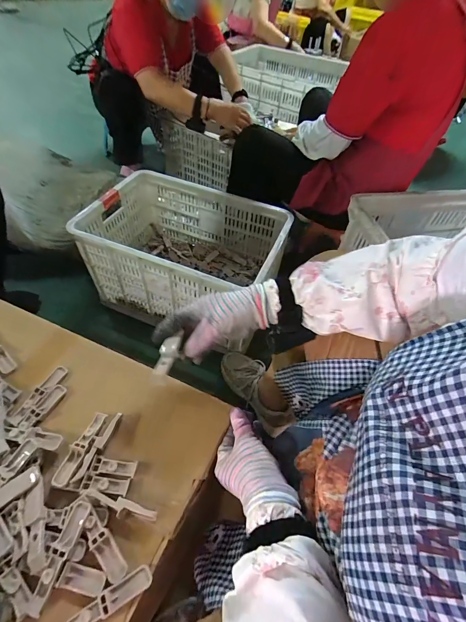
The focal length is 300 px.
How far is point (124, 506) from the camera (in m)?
0.361
